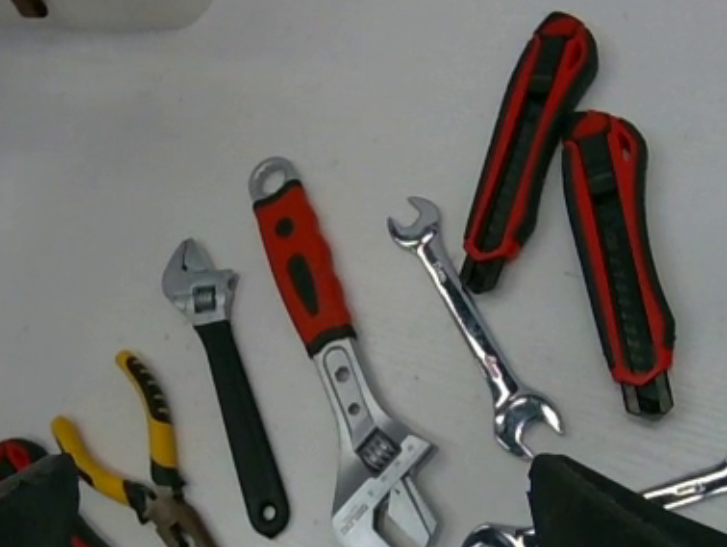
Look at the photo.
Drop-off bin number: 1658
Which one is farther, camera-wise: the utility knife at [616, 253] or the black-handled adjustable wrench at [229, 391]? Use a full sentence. Of the utility knife at [616, 253] and the black-handled adjustable wrench at [229, 391], the one sitting further away is the black-handled adjustable wrench.
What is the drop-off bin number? Bin 1658.
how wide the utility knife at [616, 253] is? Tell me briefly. The width of the utility knife at [616, 253] is 0.030m.
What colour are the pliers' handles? The pliers' handles are yellow and black.
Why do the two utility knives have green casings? The utility knives don't have green casings; they are red and black.
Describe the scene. Several hand tools lie on a pale surface, including pliers, two adjustable wrenches, shiny metal wrenches and utility knives. Two dark gripper fingers show at the bottom corners, and part of a pale object is visible at the top left.
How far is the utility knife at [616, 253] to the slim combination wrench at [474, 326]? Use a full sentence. distance from the utility knife at [616, 253] to the slim combination wrench at [474, 326] is roughly 0.076m
